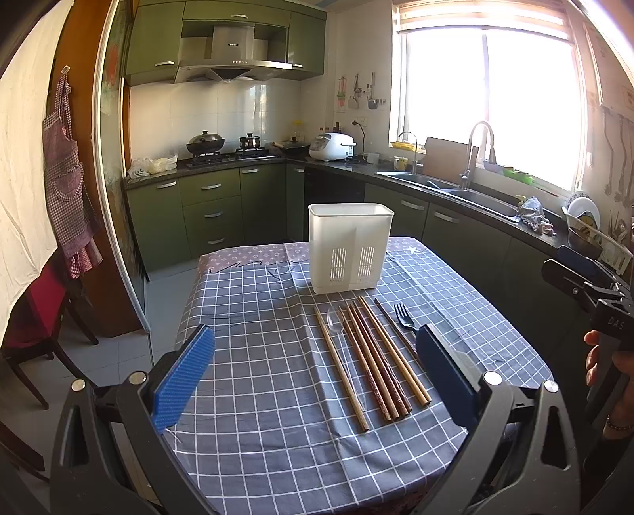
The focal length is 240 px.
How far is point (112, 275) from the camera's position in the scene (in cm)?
94.9

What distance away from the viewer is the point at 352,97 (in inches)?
69.60

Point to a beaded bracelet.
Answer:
(618, 428)

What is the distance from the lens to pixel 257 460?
190mm

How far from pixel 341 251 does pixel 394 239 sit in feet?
1.128

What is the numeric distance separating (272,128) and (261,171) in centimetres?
73.5

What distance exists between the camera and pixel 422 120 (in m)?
1.457

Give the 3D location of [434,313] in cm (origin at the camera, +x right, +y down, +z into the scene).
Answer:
(22.5, 10.1, 41.2)

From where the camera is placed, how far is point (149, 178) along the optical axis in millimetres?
1325

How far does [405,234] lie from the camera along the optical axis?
114.0cm

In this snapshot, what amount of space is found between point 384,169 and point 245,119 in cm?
145.7

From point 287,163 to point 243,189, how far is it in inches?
16.53

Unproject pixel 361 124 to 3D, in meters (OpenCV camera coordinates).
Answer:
(0.391, -1.136, 1.804)

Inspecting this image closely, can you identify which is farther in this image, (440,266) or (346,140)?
(346,140)

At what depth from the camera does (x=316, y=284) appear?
44.9 centimetres

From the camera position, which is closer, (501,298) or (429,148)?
(501,298)

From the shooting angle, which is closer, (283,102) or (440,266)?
(440,266)

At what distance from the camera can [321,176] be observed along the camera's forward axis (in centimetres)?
155.6
